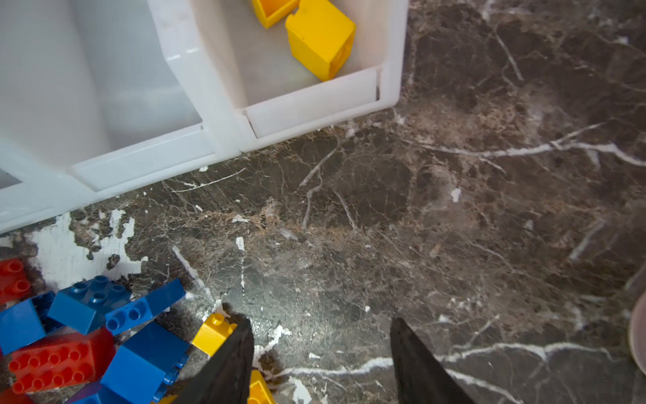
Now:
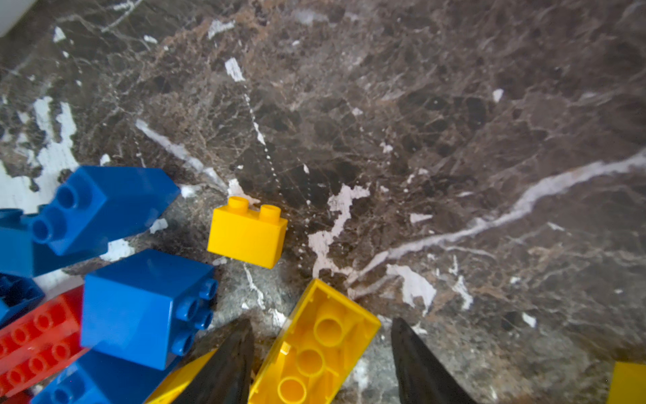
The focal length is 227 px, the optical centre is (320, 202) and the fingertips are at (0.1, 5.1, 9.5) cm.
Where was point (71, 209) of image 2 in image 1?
[134, 320]
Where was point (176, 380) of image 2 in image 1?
out of view
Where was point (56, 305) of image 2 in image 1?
[84, 346]
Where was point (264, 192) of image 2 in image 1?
[235, 312]
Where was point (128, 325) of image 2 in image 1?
[131, 379]
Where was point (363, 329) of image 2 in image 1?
out of view
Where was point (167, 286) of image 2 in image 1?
[162, 360]
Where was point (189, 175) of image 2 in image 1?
[194, 287]
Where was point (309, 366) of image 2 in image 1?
out of view
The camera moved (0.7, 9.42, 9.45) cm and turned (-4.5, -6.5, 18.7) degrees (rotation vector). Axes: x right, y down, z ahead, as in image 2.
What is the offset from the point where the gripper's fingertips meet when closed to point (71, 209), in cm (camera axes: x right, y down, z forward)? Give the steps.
In image 1: (134, 320)
Lens distortion: small
With the camera's turn undone = (134, 320) rotated by (4.5, 6.5, -18.7) degrees = (218, 334)
Parallax in x = 218 - 71 = 147 px
Pixels from centre = 218 - 320 = -102 px
Depth = (focal length × move right - pixels from centre × move ahead) / parallax = (227 × 0.7 - (-102) × 9.45) / 147 = (158.9 - (-963.9)) / 147 = 1122.8 / 147 = 7.6 cm
Right of the camera = (x - centre x) × depth / focal length = (71 - 320) × 7.6 / 227 = -8.3 cm
Down from the camera = (y - centre y) × depth / focal length = (209 - 202) × 7.6 / 227 = 0.2 cm
Offset = (right, down, depth) - fingertips = (-8.3, 0.2, 7.6) - (0.1, 5.1, 9.5) = (-8.4, -4.9, -1.9) cm
Between the fingers? no
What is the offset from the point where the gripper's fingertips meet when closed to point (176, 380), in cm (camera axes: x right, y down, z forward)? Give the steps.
In image 1: out of view, so can't triangulate
Estimated depth ≈ 11.4 cm
Right of the camera ≈ -7.2 cm
Down from the camera ≈ 8.4 cm
Offset = (right, down, depth) - fingertips = (-7.2, 8.4, 11.4) - (0.1, 5.1, 9.5) = (-7.3, 3.3, 1.9) cm
Between the fingers? no
